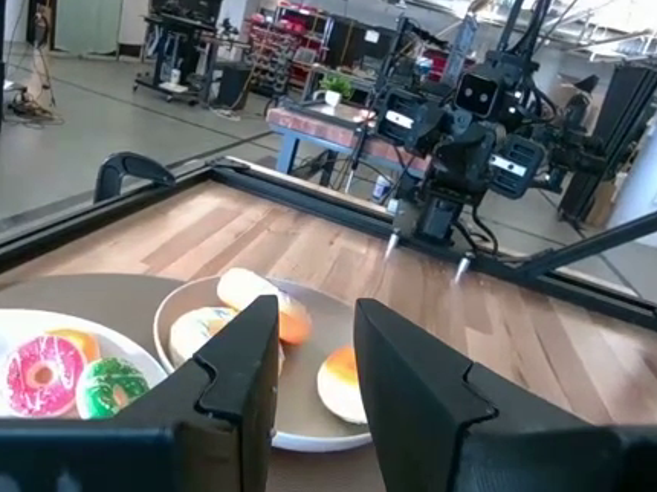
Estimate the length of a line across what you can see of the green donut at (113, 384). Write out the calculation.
Real size: about 3.7 cm
Edges: (77, 407), (132, 366)
Size in pixels = sqrt((132 - 77)^2 + (407 - 366)^2) = 69 px
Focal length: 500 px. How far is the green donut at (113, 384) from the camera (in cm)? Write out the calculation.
Depth = focal length * real size / size in pixels = 500 * 3.7 / 69 = 26.8 cm
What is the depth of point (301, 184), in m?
0.902
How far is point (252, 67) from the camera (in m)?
5.669
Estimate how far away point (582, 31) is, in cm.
488.6
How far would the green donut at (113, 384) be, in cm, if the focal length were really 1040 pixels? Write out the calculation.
Depth = focal length * real size / size in pixels = 1040 * 3.7 / 69 = 55.8 cm
